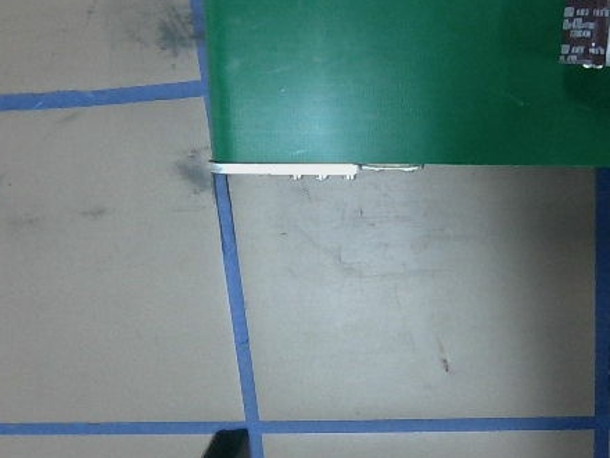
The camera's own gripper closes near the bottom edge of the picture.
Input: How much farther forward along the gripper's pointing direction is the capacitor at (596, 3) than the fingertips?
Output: 15.1 cm from the fingertips.
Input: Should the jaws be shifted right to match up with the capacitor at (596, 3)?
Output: Yes.
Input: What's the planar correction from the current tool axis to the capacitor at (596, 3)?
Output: The gripper should go 8.2 cm right and 13.8 cm up.
